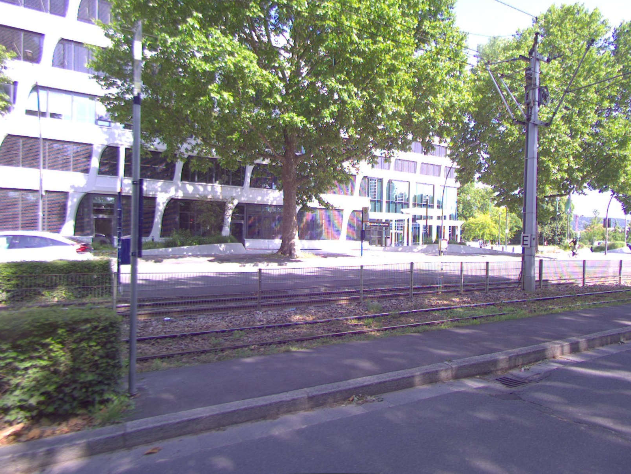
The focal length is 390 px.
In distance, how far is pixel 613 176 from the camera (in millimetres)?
29371

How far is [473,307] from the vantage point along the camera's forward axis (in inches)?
333

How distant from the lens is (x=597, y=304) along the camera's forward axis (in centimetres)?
819

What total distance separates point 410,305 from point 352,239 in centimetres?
3148

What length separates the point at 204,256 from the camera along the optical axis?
70.7 feet

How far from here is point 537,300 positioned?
31.3ft

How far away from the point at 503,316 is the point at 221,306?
5.73 metres

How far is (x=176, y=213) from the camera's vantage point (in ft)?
107

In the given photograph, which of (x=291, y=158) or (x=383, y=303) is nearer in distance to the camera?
(x=383, y=303)

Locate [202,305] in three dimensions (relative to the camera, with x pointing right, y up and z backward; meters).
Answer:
(-2.37, -1.39, -8.33)

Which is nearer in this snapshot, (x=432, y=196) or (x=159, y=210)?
(x=159, y=210)

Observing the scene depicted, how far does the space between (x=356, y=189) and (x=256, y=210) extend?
430 inches

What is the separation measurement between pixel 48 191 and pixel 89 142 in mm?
4373

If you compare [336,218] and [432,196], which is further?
[432,196]

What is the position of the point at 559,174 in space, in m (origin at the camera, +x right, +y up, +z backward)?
(20.55, 5.02, -31.59)

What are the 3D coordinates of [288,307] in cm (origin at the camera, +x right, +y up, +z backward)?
(-60, -155, -901)

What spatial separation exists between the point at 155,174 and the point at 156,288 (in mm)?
24096

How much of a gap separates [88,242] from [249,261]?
9534mm

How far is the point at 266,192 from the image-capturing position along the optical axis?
35.9m

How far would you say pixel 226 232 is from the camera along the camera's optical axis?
98.0ft

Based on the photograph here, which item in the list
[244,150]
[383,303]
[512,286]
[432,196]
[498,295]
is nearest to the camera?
[383,303]

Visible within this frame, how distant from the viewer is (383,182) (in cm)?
6483

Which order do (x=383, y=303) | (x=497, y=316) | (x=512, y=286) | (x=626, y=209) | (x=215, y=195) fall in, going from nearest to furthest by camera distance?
(x=497, y=316) < (x=383, y=303) < (x=512, y=286) < (x=215, y=195) < (x=626, y=209)
